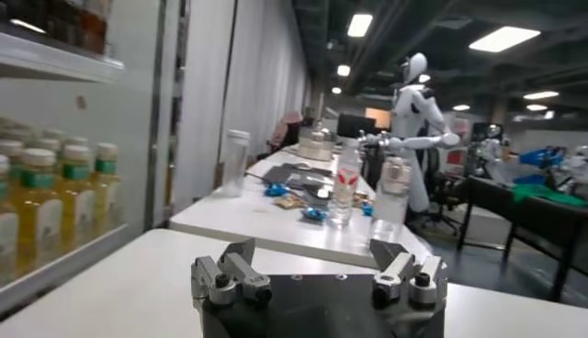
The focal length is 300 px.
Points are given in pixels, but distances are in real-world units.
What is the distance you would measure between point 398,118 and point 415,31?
4339 millimetres

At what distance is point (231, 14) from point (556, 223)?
303.9cm

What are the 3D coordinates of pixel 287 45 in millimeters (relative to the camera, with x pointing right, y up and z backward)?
(-138, 2417, -5699)

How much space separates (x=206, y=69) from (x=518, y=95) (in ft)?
22.350

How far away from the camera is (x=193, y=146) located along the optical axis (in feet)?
8.130

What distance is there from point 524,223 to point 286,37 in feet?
15.472

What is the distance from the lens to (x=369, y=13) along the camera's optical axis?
17.952ft

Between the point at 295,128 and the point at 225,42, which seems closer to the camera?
the point at 225,42

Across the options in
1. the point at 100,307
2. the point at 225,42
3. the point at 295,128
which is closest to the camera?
the point at 100,307

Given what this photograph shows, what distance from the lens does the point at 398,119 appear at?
2.175 meters

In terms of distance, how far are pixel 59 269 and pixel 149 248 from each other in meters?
0.178

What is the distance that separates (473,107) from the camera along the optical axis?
6.644 metres

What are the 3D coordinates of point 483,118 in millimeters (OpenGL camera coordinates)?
(4180, 1210, -6637)

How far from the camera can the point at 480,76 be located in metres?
6.524

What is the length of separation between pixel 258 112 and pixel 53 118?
152.47 inches

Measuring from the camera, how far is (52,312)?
0.325m

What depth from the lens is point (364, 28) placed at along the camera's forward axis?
19.244 feet

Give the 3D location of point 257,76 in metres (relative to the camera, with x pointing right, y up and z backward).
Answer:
(-0.494, 1.305, -4.074)

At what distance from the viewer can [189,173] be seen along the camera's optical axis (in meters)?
2.481

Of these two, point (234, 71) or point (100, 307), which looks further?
point (234, 71)

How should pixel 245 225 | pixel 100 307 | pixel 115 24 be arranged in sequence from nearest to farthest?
pixel 100 307, pixel 245 225, pixel 115 24

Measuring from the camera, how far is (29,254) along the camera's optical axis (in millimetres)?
473

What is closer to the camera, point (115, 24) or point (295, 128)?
point (115, 24)
